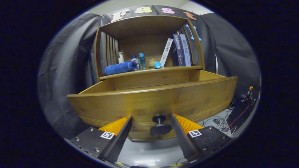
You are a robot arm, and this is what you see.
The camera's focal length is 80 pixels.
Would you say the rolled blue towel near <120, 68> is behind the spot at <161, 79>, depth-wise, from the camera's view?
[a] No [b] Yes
a
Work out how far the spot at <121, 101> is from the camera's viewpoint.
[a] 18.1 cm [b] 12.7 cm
b
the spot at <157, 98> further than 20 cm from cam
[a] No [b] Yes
a
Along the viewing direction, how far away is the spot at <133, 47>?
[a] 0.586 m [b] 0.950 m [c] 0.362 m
a
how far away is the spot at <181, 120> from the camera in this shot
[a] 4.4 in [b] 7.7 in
a
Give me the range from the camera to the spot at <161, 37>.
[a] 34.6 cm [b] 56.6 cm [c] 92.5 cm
b
